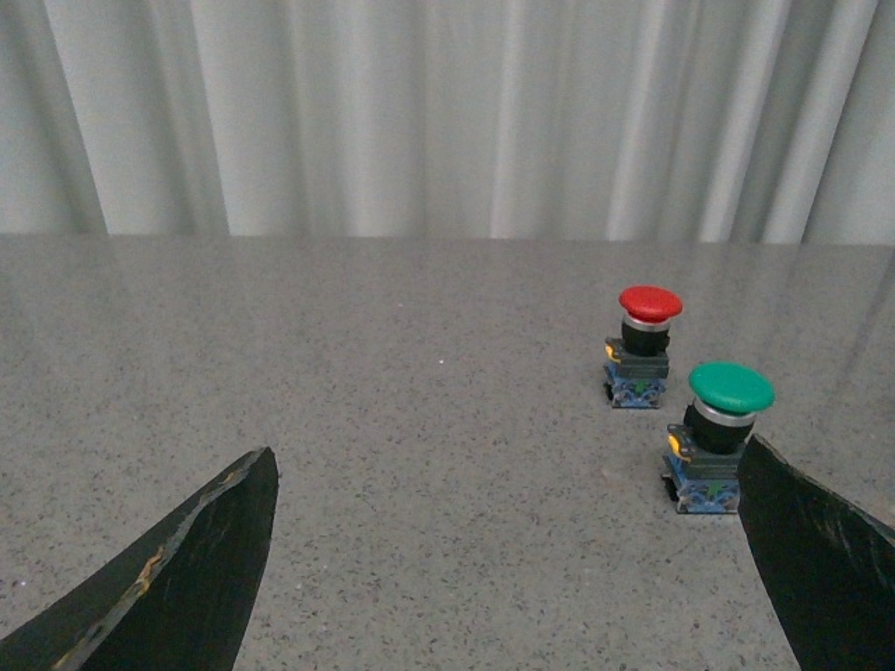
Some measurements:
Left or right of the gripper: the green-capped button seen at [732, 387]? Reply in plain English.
I'm going with right.
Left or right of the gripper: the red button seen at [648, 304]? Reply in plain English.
I'm going with right.
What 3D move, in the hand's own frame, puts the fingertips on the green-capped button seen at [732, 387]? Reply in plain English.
Go 12.8 cm to the right, 8.2 cm down and 14.2 cm forward.
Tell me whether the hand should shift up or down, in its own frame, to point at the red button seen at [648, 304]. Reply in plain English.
For pointing at the red button seen at [648, 304], the required vertical shift in the gripper's frame is down.
